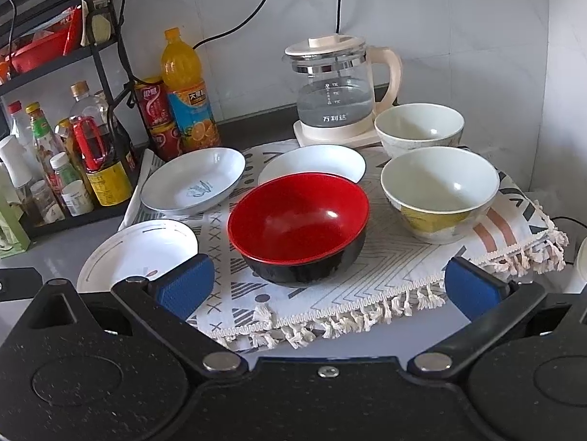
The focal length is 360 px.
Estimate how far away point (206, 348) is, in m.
0.060
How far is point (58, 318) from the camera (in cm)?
6.8
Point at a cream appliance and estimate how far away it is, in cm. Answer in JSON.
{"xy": [338, 108], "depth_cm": 64.7}
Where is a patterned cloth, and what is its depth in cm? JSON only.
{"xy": [396, 276], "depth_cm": 42.3}
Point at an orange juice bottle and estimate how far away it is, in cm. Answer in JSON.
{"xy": [182, 71], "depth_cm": 65.1}
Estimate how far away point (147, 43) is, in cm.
67.9
